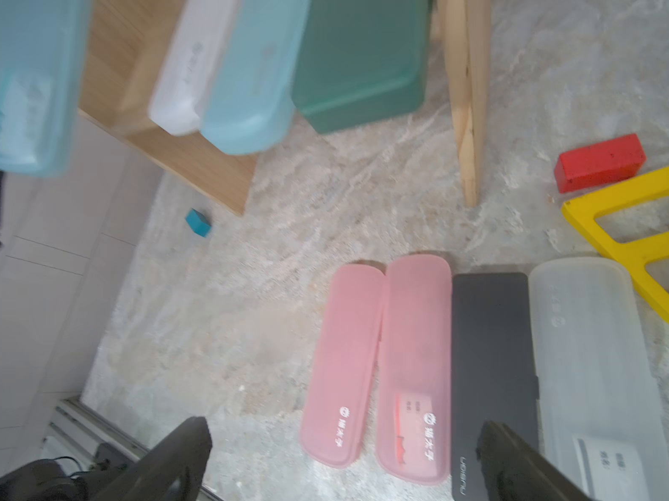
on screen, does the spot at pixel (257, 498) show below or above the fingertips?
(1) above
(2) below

2

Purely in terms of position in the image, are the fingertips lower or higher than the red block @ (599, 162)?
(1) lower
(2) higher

1

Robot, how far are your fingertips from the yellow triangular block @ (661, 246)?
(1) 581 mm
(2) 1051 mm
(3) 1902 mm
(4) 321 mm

4

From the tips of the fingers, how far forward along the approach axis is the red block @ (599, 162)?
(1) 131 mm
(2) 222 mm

2

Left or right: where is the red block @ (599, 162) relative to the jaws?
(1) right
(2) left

1

